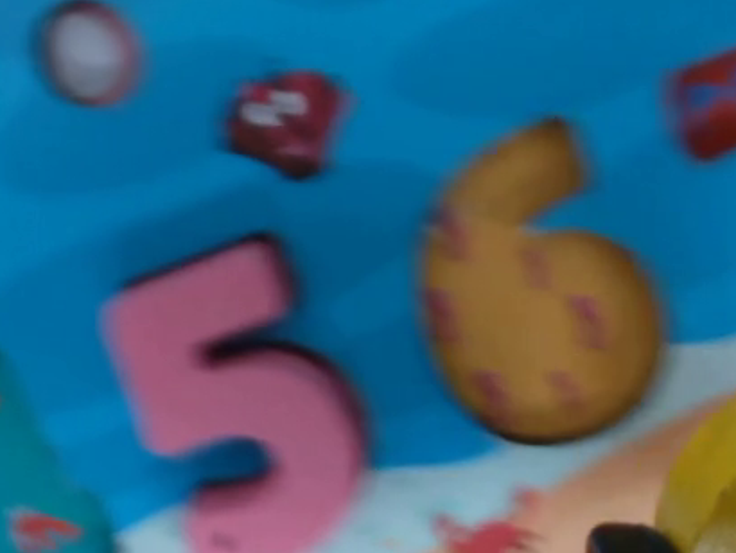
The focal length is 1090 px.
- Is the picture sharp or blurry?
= Quite blurry
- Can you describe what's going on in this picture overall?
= Two chunky number-shaped pieces, a pink 5 and an orange-brown 6, sit on a colourful surface printed with blue areas and a pale, sandy-looking area. A few small reddish items or pictures appear near the top, and parts of a teal shape and a yellow shape show at the edges.
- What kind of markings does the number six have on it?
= It has scattered pinkish-purple spots over its orange-brown surface.
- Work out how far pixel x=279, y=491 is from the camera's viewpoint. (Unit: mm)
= 137
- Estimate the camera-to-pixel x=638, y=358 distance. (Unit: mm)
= 140
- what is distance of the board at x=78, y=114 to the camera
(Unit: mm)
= 138
